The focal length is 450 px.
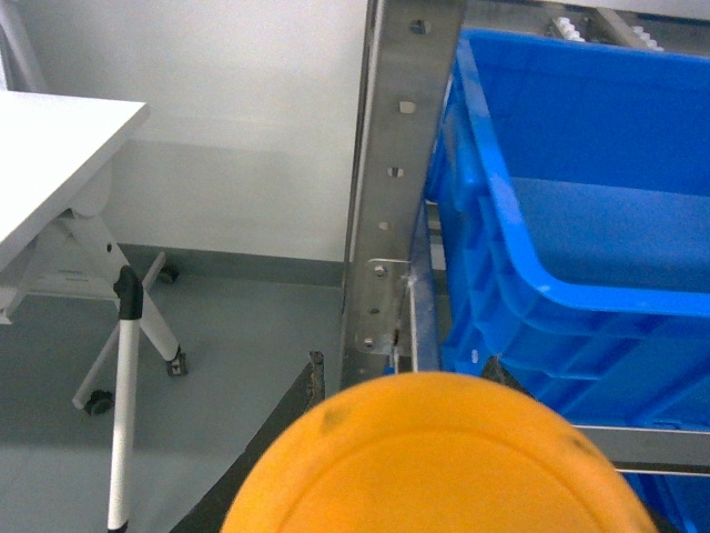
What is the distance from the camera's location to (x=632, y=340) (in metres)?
0.236

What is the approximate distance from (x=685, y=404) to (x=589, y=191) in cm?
30.3

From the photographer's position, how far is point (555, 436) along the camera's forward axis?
0.218ft

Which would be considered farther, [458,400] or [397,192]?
[397,192]

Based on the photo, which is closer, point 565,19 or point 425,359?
point 425,359

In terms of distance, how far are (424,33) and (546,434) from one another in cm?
27.2

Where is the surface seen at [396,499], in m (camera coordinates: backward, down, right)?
(-0.061, 0.031, 0.005)

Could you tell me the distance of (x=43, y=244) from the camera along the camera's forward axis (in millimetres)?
633

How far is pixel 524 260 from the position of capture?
0.714ft

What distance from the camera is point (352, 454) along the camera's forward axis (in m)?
0.065

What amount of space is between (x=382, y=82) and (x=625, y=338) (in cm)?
21.1

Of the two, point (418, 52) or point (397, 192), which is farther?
point (397, 192)

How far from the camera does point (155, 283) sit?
1.554 meters

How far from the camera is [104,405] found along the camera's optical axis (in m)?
1.166

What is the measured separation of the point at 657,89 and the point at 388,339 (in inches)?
14.76

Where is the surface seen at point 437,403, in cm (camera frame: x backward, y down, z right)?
(-7.3, 2.1, 1.3)

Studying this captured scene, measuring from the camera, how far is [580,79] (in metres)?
0.442

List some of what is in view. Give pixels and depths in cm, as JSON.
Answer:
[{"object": "rack", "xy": [405, 168], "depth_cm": 33.0}]
